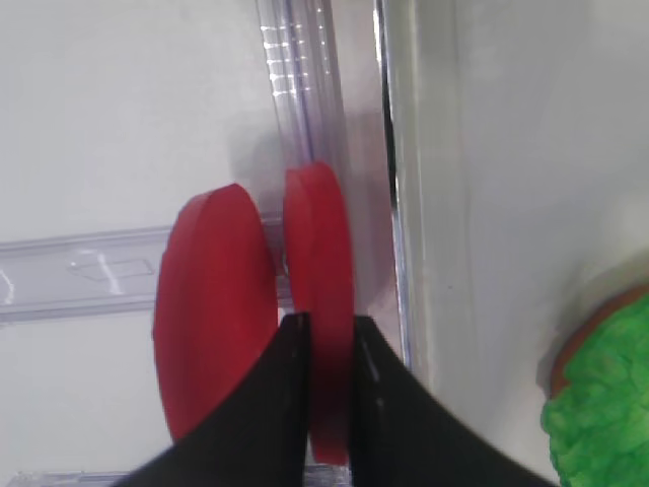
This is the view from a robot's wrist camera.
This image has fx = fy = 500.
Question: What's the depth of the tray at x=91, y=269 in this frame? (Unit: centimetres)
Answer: Approximately 19.6cm

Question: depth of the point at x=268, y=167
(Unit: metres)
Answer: Approximately 0.173m

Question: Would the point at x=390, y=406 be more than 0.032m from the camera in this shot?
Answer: Yes

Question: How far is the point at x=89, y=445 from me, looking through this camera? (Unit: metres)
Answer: Approximately 0.238m

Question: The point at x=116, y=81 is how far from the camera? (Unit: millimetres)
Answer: Approximately 165mm

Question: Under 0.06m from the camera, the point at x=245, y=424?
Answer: No

